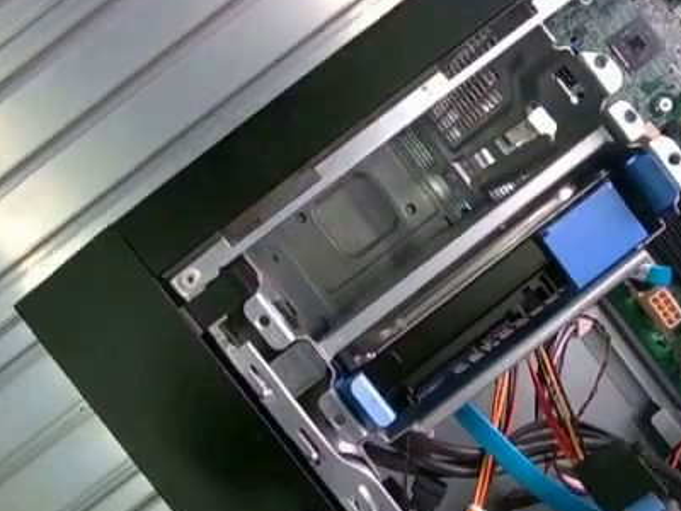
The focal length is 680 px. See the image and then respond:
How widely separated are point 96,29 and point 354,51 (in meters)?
0.225

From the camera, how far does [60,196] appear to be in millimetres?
351

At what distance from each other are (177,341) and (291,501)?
54 mm

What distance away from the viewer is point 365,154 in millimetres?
190

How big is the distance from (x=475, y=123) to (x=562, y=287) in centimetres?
11.4

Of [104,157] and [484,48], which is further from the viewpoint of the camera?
[104,157]

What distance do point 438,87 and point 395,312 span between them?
0.067 metres

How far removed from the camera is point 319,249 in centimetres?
35.3

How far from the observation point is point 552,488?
231 mm

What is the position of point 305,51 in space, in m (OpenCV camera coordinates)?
(-0.019, -0.108, 0.362)

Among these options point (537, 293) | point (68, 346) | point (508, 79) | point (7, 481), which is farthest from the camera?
point (7, 481)

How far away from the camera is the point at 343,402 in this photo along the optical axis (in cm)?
19.6

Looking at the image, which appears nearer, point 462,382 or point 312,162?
point 312,162

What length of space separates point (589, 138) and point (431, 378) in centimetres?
8.6

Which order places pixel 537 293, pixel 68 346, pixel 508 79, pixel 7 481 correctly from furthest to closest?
pixel 7 481, pixel 508 79, pixel 537 293, pixel 68 346

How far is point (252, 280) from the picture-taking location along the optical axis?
18.6cm

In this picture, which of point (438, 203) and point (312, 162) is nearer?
point (312, 162)

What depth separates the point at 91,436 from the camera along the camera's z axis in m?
0.348

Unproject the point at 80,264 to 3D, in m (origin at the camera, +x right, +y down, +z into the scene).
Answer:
(-0.070, 0.003, 0.177)

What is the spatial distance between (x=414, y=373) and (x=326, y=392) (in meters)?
0.028

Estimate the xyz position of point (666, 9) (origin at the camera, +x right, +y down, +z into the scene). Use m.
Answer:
(0.165, -0.125, 0.357)

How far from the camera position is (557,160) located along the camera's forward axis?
208 mm

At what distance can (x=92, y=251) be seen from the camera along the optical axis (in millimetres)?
177
